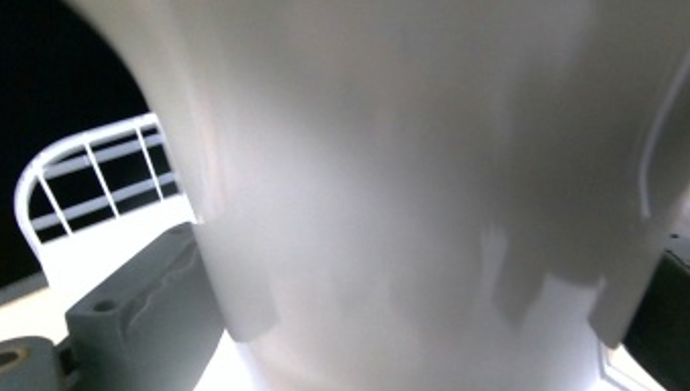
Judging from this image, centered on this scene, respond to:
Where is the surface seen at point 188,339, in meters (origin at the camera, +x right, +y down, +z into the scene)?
(-0.027, 0.025, 0.079)

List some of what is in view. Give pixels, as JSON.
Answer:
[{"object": "tumbler", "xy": [406, 151]}]

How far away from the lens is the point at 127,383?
0.067 m

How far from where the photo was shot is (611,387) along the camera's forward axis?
1.171ft

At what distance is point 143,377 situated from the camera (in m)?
0.069

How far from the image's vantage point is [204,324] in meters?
0.083

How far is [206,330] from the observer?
0.277ft

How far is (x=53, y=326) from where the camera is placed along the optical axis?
1.560 ft

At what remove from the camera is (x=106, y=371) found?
0.066m

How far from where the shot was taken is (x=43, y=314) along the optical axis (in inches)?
19.43
